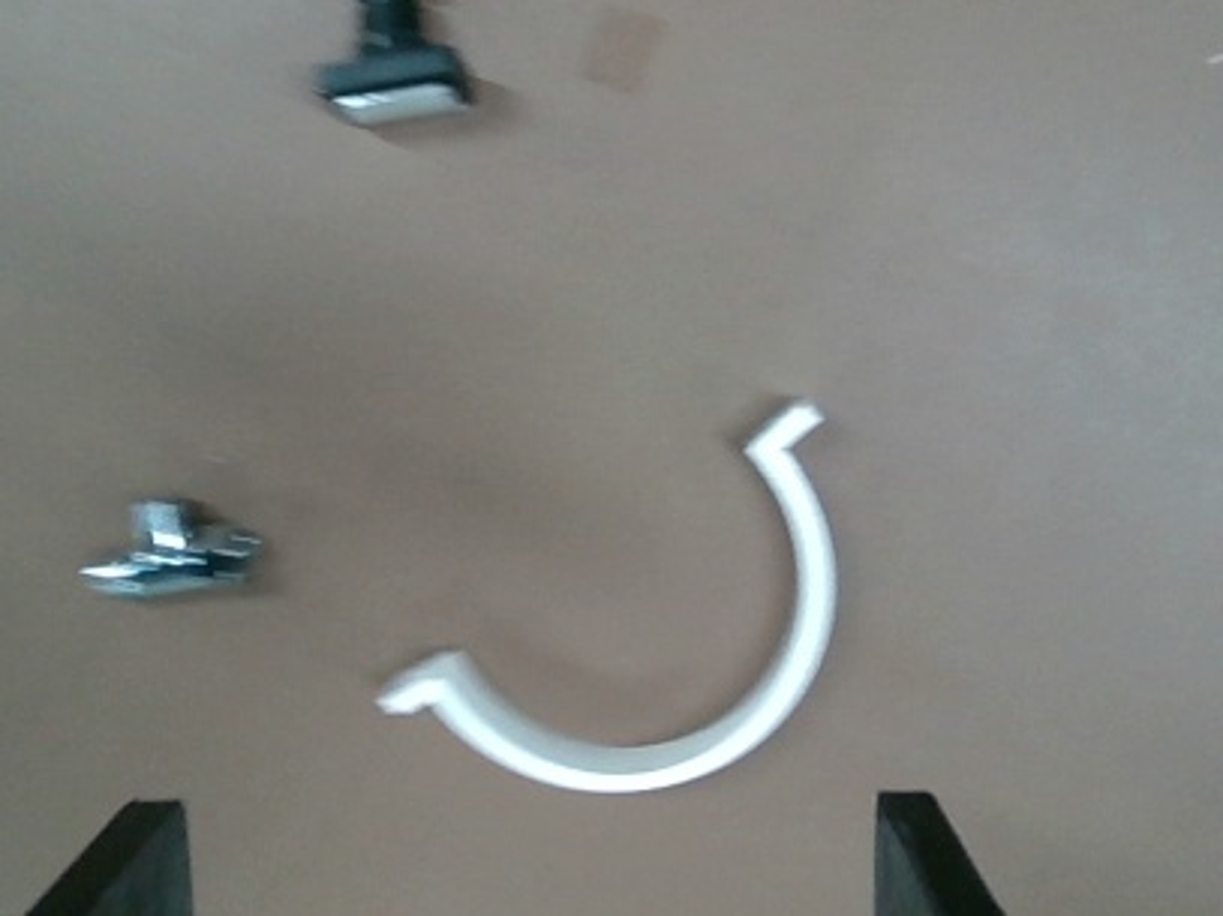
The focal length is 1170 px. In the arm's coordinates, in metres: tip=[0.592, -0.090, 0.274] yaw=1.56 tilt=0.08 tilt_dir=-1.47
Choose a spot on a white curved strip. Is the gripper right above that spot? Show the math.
White curved strip: at (443, 686)
Going straight down, the gripper lands at: (646, 471)
Gap right in the picture ≈ -0.079 m
Gap up in the picture ≈ -0.081 m
Picture right, in the arm's axes = (cos(yaw), sin(yaw)) = (cos(1.56), sin(1.56)) = (0.011, 1.000)
Picture up, in the arm's axes = (-sin(yaw), cos(yaw)) = (-1.000, 0.011)
Move = gap right · picture right + gap up · picture up = -0.079 · (0.011, 1.000) + (-0.081) · (-1.000, 0.011) = (0.080, -0.080) m
Goal = tip + move = (0.592, -0.090) + (0.080, -0.080) = (0.672, -0.170) m
Length of the move = √(0.080² + (-0.080)²) = 0.113 m
Lined up (within 0.02 m)? 0.113 ≥ 0.02, so no
